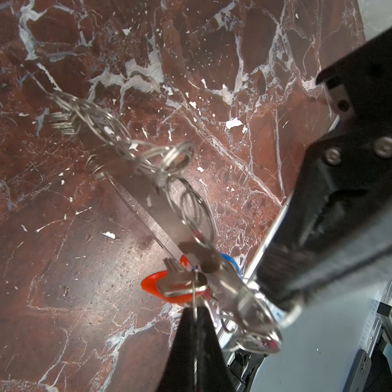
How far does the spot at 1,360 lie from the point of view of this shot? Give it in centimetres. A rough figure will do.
Around 17 centimetres.
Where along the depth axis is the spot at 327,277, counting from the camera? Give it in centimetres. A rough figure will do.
Around 7 centimetres.
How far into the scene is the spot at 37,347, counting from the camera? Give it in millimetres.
Around 183 millimetres.
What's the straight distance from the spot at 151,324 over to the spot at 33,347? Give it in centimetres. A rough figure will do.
Around 10 centimetres.
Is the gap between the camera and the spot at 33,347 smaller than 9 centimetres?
No.
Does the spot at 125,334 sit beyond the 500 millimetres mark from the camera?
No.
